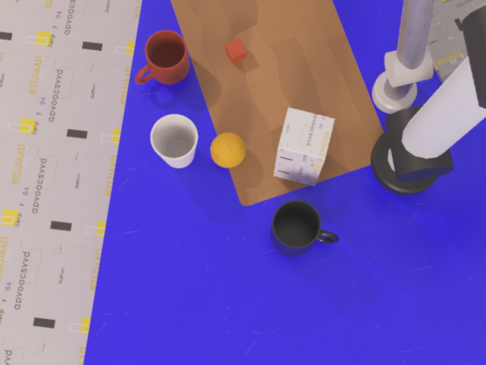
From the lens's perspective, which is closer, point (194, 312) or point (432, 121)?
point (432, 121)

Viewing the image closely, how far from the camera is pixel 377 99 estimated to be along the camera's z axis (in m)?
1.477

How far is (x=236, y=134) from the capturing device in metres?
1.452

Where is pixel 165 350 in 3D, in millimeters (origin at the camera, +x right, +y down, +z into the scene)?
(-132, 288, 1412)

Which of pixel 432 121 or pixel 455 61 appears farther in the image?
pixel 455 61

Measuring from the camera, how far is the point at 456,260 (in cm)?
144.6

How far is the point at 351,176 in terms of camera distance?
1.479 meters

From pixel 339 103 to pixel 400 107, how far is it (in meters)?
0.112

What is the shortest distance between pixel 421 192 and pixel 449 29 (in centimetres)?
31.7

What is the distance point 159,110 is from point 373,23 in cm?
43.2

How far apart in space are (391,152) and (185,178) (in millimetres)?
370

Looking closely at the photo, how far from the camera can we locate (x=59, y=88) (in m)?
2.214

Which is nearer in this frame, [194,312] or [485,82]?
[485,82]

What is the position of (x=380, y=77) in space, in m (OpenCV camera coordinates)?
(0.247, -0.188, 1.482)

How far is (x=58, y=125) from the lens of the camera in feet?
7.189

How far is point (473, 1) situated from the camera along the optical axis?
5.052ft

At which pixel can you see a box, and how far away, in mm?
[303, 146], 1286 mm

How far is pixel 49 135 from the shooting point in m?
2.185
